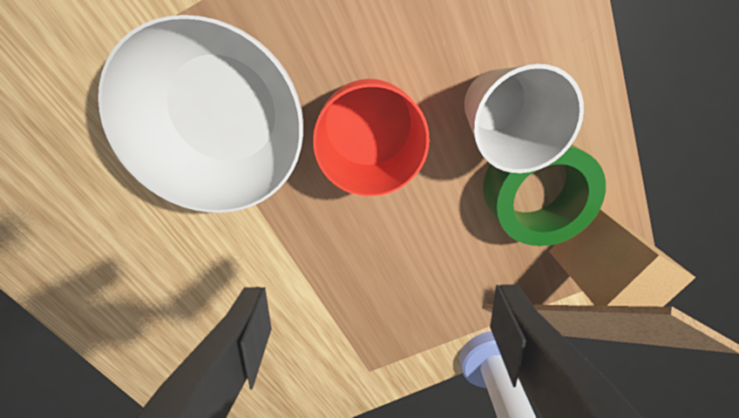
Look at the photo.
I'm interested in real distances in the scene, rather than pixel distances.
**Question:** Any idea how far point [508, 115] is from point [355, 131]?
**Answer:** Approx. 15.7 centimeters

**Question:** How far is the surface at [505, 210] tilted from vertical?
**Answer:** Approx. 90 degrees

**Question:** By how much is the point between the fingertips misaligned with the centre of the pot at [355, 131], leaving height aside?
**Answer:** Approx. 1.3 centimeters

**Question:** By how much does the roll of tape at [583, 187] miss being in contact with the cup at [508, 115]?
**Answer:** Approx. 1.0 centimeters

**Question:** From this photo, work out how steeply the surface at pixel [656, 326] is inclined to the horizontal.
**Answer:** Approx. 48 degrees

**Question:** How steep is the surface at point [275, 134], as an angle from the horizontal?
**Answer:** Approx. 37 degrees

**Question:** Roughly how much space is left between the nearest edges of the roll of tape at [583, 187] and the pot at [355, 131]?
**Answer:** Approx. 9.0 centimeters

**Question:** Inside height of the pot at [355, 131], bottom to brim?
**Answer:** Approx. 6.7 centimeters

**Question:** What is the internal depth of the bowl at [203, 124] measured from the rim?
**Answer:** Approx. 5.4 centimeters

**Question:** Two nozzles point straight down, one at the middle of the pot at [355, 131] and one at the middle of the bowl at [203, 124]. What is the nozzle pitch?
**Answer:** Approx. 14.5 centimeters

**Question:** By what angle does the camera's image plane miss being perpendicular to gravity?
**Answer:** Approx. 26 degrees

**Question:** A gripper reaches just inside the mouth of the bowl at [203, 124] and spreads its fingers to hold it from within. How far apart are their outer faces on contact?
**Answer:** Approx. 16.4 centimeters

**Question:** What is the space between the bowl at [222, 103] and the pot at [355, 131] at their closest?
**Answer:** Approx. 1.0 centimeters

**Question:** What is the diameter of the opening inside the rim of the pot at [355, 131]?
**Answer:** Approx. 9.7 centimeters

